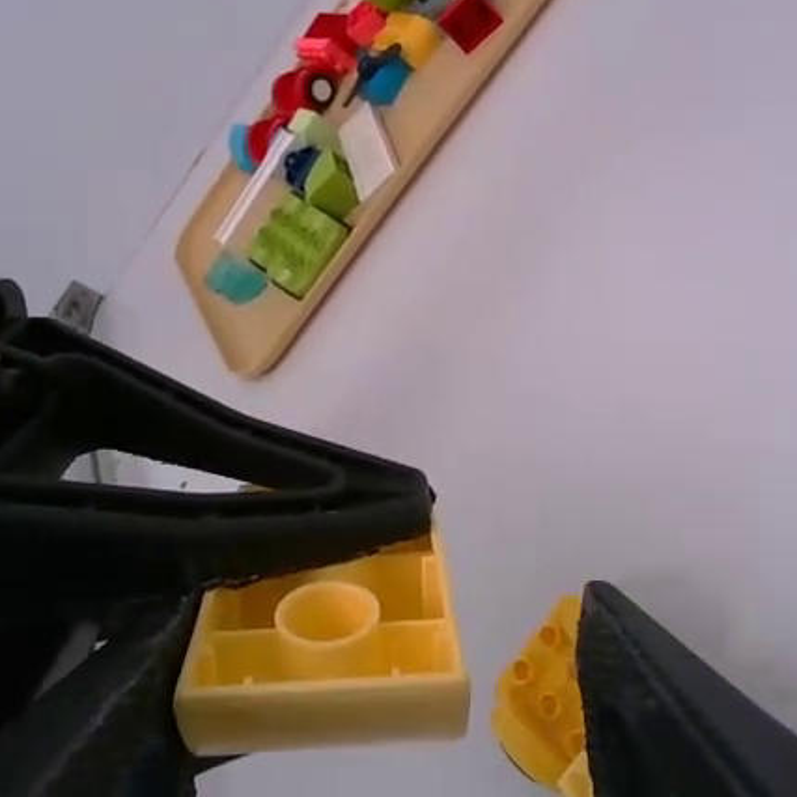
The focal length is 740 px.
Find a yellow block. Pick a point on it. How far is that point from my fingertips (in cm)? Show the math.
Where the fingertips would meet: at (394, 626), depth ~ 9.5 cm
Yellow block: at (331, 656), depth ~ 8.3 cm
Forward = object depth - fingertip depth = 8.3 - 9.5 = -1.2 cm
Right of the fingertips ~ -0.7 cm
Down from the fingertips ~ -0.1 cm
Total distance = sqrt(forward**2 + right**2 + down**2) = sqrt((-1.2)**2 + (-0.7)**2 + (-0.1)**2) = 1.4 cm
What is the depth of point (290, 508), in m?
0.108
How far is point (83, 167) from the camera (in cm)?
76.5
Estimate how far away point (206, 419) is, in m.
0.126
